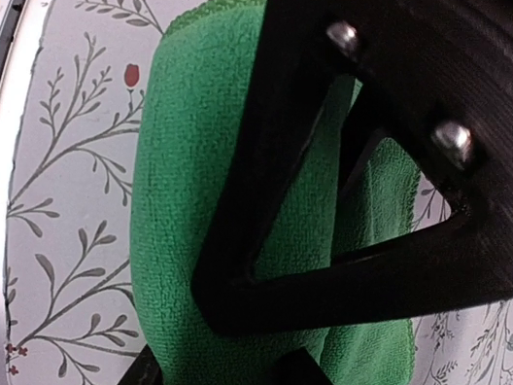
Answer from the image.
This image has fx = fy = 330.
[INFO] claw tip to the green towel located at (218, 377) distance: 1.6 cm
